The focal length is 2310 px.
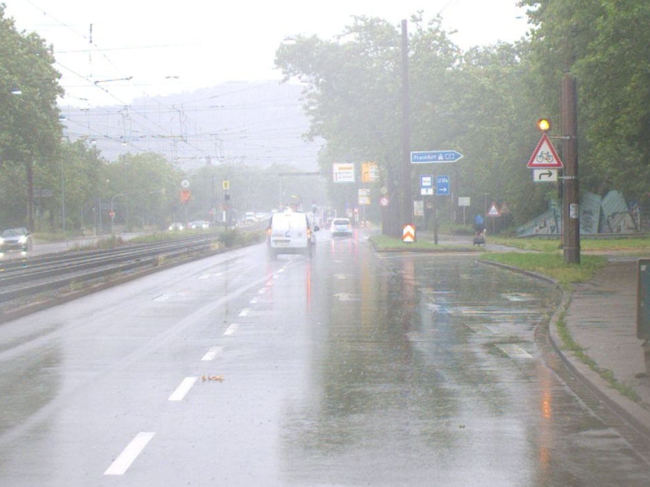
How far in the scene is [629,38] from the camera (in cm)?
6120

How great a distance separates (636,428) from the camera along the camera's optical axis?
17.7m

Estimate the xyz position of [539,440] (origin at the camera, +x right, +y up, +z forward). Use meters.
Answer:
(6.43, -5.91, 69.36)

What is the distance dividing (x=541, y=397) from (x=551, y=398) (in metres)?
0.31

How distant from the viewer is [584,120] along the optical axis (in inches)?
2719

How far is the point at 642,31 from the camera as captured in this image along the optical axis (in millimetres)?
61452

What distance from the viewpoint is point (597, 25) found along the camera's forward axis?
2559 inches

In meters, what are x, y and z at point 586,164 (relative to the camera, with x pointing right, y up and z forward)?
(7.79, 2.35, 68.74)

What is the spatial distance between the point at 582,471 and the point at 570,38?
43.7 ft

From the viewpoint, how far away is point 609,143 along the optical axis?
69024 mm

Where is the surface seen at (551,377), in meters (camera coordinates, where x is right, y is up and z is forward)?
(6.81, -4.00, 69.30)

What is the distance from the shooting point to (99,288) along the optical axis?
46.8 meters

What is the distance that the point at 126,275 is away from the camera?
2143 inches

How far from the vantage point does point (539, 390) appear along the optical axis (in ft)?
227
